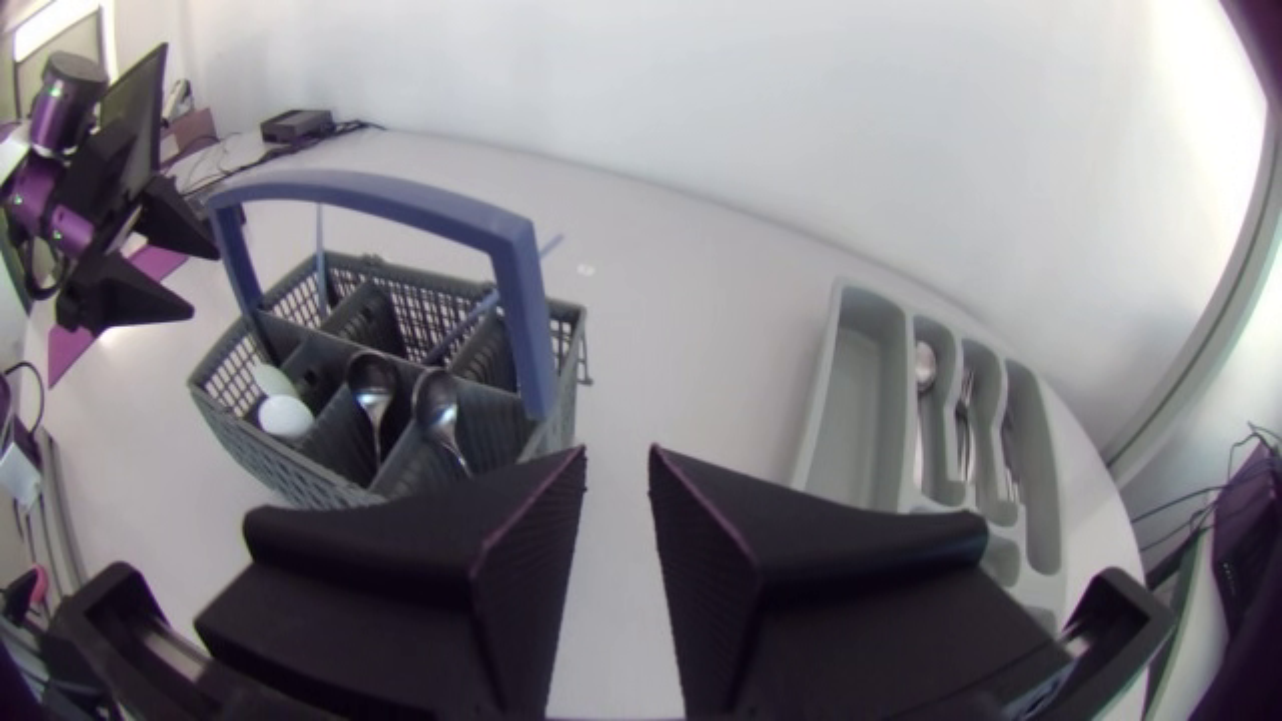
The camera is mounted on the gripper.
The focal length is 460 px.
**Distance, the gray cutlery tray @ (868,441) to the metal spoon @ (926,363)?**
13.3 centimeters

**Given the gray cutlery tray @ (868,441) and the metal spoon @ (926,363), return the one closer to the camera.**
The gray cutlery tray

